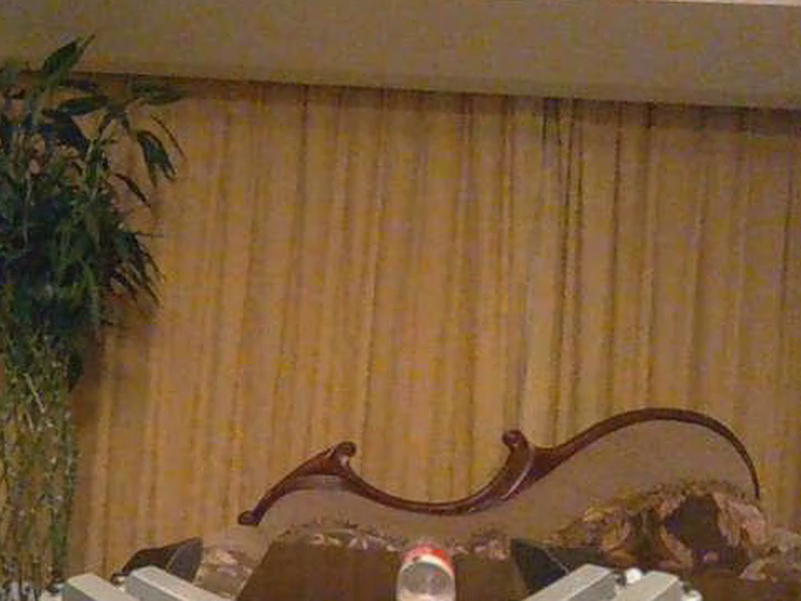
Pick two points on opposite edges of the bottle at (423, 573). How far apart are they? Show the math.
Real size ≈ 6.2 cm
Endpoints: (398, 573), (454, 573)
Apparent size = 454 - 398 = 56 px
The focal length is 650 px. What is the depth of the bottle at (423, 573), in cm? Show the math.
Depth = focal length × real size / apparent size = 650 × 6.2 / 56 = 72.0 cm
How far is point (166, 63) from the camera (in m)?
2.540
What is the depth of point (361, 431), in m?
2.673
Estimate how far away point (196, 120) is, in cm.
269.5
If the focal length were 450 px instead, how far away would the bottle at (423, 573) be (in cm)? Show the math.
Depth = focal length × real size / apparent size = 450 × 6.2 / 56 = 49.8 cm
